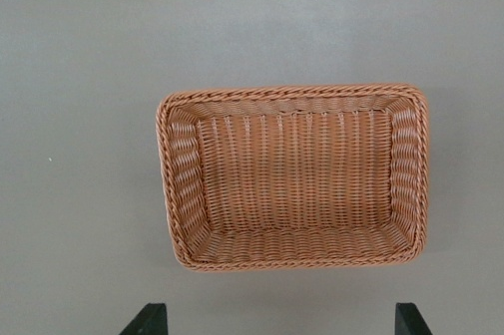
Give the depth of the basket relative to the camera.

509 millimeters.

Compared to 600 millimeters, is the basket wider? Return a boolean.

False

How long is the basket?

340 millimeters.

